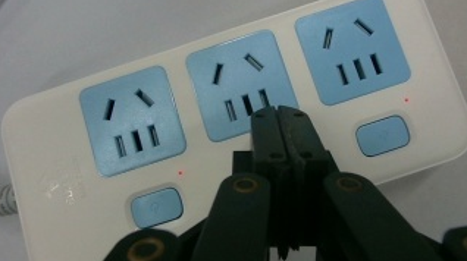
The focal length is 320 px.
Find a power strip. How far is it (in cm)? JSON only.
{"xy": [122, 140], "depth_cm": 11.5}
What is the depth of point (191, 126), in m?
0.114
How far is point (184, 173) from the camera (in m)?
0.113
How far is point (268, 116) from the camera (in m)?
0.096
